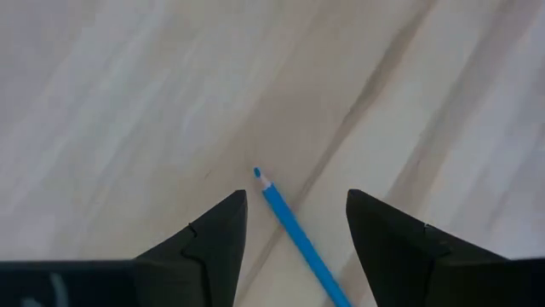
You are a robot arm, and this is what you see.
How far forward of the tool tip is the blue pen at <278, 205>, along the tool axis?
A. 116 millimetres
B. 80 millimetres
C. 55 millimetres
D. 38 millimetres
D.
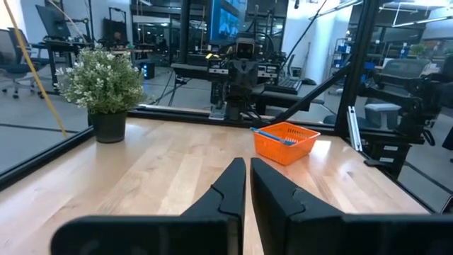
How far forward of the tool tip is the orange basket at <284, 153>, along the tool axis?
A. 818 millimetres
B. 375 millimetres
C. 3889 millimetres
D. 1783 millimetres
B.
